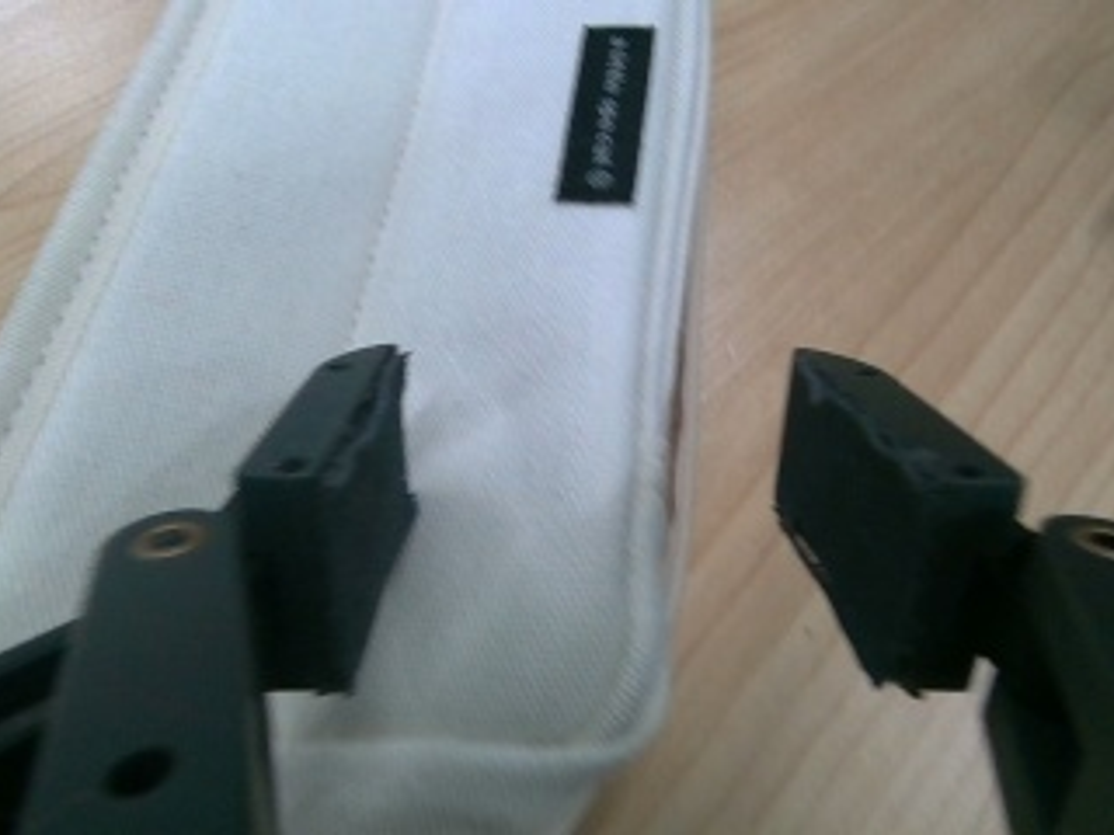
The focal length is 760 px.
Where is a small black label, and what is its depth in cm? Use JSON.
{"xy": [603, 116], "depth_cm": 18.1}
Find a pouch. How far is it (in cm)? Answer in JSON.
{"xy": [475, 349], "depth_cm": 15.3}
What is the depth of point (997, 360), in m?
0.179
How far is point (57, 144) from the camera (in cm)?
17.0
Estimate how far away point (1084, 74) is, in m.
0.227
